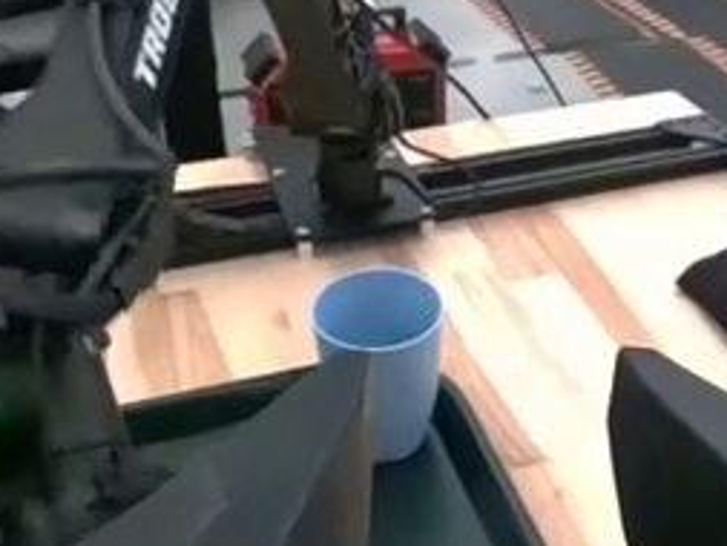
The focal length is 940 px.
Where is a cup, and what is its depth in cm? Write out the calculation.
Position in the image: (377, 314)
Edges: (379, 268), (379, 461)
Apparent size = 461 - 268 = 193 px
Physical size ≈ 11.8 cm
Depth = focal length · physical size / apparent size = 940 · 11.8 / 193 = 57.5 cm
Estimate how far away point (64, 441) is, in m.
0.34
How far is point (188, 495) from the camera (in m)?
0.07
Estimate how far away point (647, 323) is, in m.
0.71
